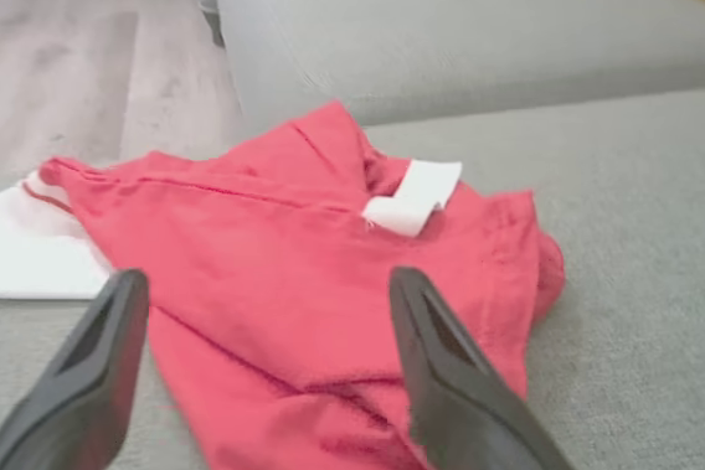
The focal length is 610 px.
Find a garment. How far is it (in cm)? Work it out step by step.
Location: (269, 315)
Opposite edges: (181, 410), (525, 191)
Size in pixels = √((525 − 181)² + (410 − 191)²) = 408 px
Actual size ≈ 16.0 cm
Distance from the camera = focal length × actual size / size in pixels = 610 × 16.0 / 408 = 23.9 cm
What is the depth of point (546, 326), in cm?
25.2
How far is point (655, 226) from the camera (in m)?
0.300
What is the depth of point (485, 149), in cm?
38.6
